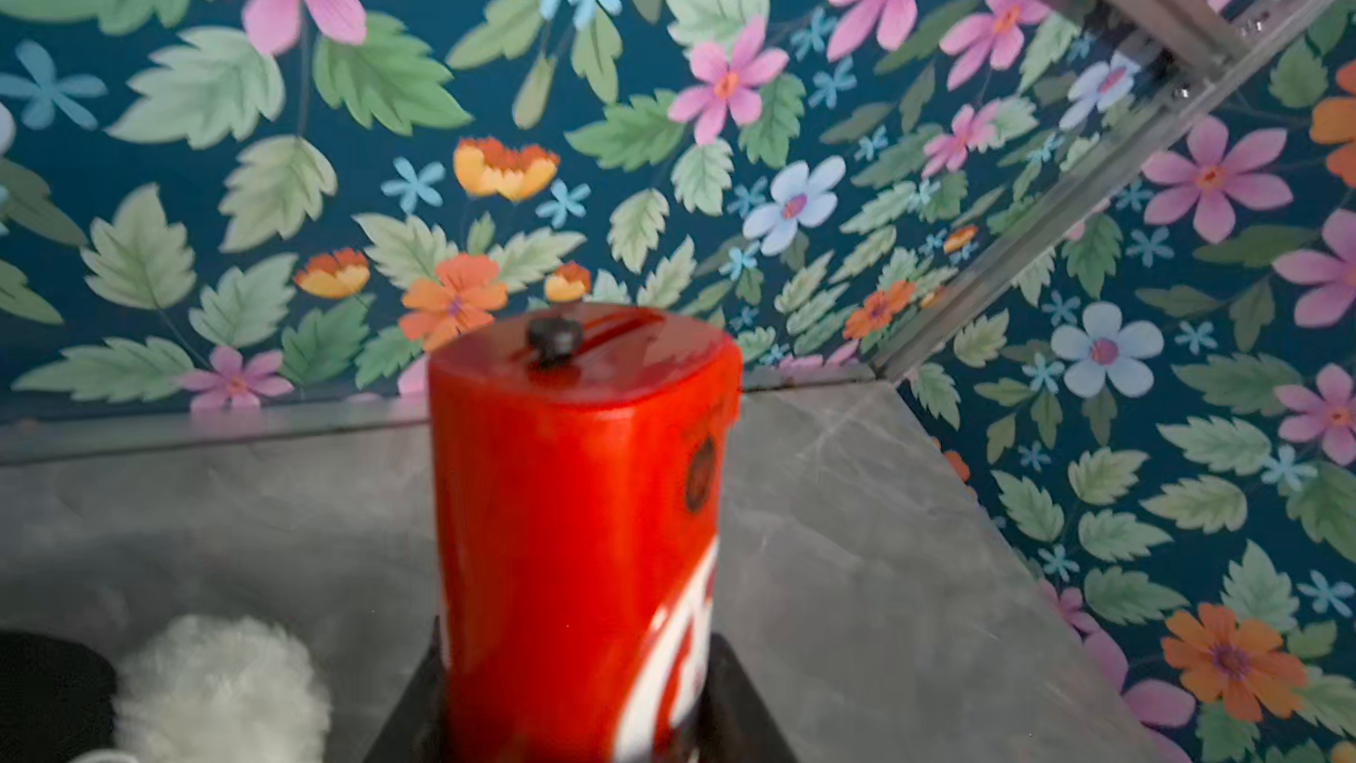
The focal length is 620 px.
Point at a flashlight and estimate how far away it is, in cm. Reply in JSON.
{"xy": [573, 525], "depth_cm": 6.1}
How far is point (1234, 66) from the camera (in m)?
0.518
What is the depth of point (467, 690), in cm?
7.1
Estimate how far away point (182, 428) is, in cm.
36.2
